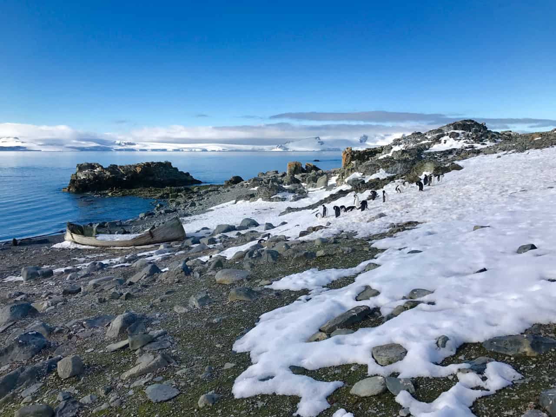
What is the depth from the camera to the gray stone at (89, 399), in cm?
513.3
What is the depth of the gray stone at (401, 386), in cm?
417.2
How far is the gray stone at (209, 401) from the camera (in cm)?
460.5
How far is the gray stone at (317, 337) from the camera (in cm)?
585.5
